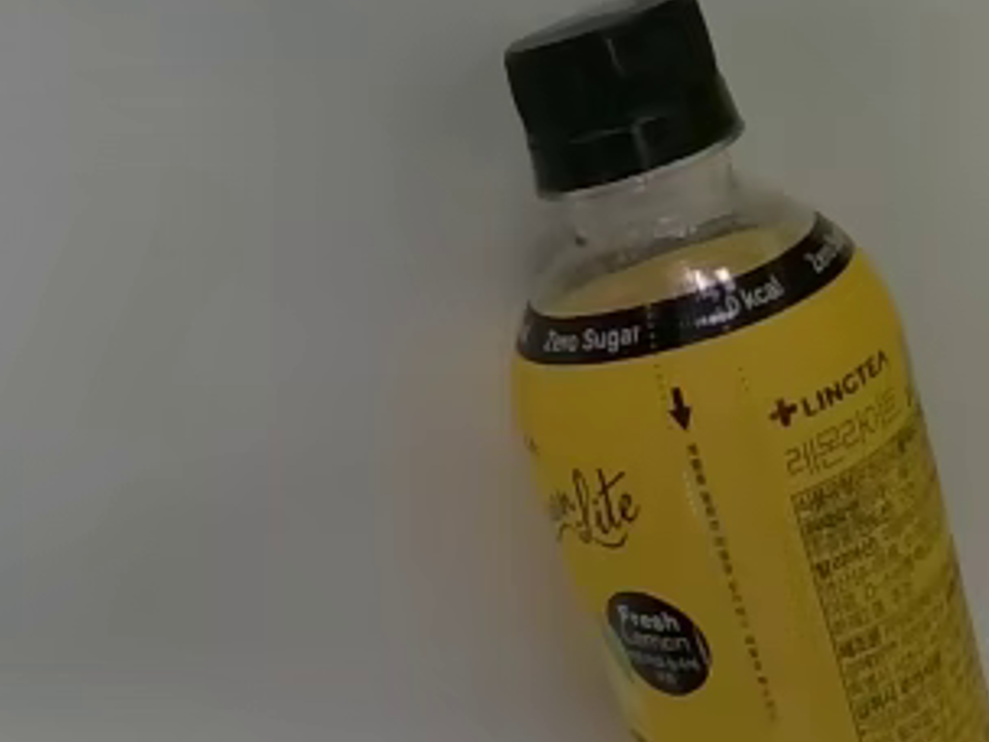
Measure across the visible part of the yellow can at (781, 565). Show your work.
Real span: about 5.8 cm
Endpoints: (594, 621), (946, 516)
Span in the image = sqrt((946 - 594)^2 + (621 - 516)^2) = 367 px
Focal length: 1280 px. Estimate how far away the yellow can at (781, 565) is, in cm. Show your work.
Depth = focal length * real span / span in the image = 1280 * 5.8 / 367 = 20.2 cm
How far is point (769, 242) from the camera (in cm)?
18.5
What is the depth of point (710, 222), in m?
0.19
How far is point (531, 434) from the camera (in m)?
0.20
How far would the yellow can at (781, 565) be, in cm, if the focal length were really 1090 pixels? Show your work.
Depth = focal length * real span / span in the image = 1090 * 5.8 / 367 = 17.2 cm
